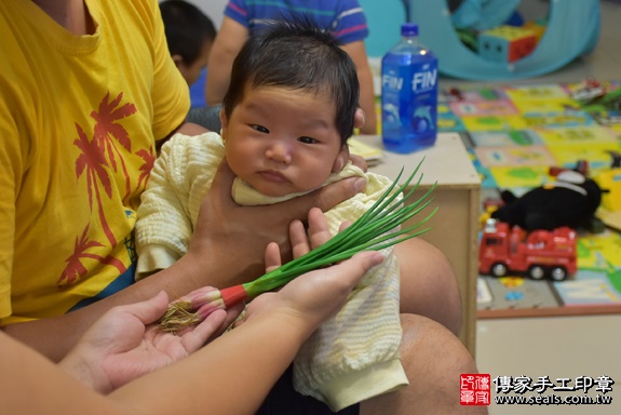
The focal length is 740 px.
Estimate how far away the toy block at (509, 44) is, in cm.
389.3
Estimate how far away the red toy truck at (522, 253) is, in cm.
211.9
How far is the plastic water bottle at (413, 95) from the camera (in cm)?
177.0
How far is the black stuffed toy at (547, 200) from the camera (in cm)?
229.1
